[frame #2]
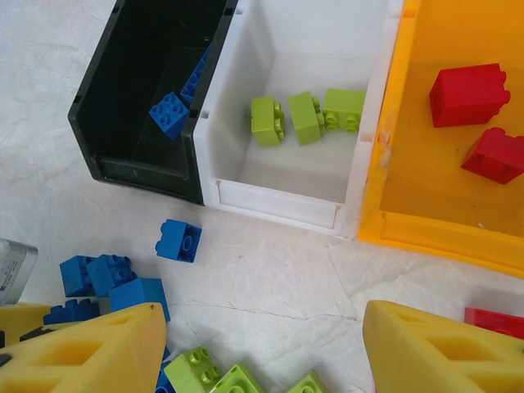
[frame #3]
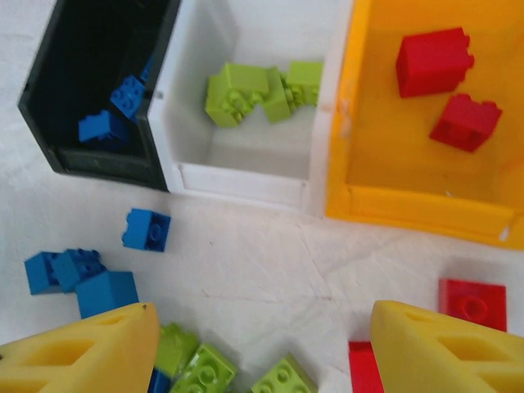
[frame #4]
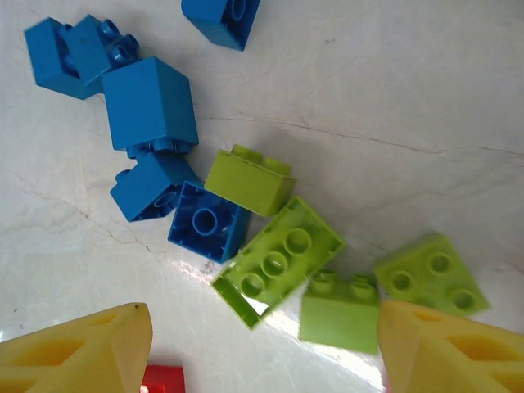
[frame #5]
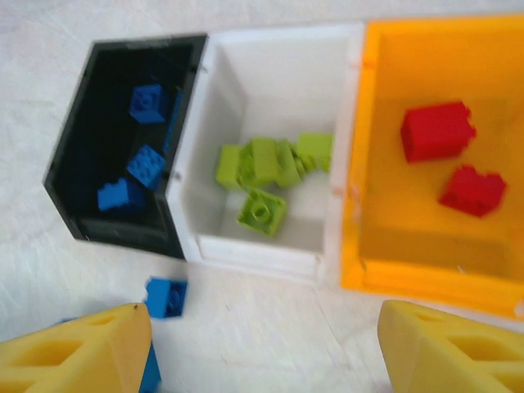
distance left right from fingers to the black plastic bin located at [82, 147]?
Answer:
left by 16.3 centimeters
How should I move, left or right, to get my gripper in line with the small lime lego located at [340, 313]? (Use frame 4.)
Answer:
right
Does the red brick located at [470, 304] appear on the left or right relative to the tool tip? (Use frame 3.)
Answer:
right
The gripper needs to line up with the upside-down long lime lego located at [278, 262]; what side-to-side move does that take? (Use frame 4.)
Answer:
right by 0.8 centimeters
